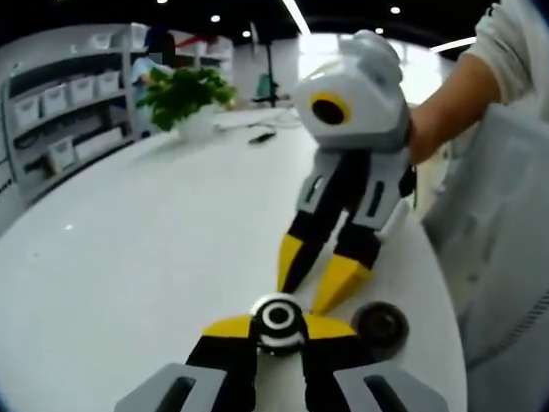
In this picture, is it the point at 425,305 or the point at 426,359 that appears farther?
the point at 425,305

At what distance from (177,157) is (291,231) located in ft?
1.683

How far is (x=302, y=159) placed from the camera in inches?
17.29

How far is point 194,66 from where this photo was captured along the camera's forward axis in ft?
9.085

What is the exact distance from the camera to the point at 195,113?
2.129ft

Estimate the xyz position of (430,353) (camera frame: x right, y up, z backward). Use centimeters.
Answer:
(11.2, -10.3, -9.2)

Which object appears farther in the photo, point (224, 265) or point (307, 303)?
point (224, 265)

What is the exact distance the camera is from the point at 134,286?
0.536ft

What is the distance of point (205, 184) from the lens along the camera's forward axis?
1.173ft

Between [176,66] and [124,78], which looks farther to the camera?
[176,66]

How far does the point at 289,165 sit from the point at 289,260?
0.285 meters

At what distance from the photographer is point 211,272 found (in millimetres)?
182

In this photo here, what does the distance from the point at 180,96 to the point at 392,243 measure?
2.317 feet

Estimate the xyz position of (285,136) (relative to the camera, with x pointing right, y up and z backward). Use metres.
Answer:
(0.035, 0.222, -0.653)

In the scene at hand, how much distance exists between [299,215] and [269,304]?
0.240 feet

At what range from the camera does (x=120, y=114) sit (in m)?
2.063

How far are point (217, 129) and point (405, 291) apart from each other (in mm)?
924

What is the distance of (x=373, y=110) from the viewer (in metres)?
0.112

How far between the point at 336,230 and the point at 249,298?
0.396ft

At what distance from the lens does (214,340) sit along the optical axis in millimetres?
75

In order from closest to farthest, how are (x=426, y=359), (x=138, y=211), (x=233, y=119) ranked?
(x=426, y=359), (x=138, y=211), (x=233, y=119)

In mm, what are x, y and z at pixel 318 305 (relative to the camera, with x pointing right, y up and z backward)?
(28, -64, -124)

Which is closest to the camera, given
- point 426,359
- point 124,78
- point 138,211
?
point 426,359
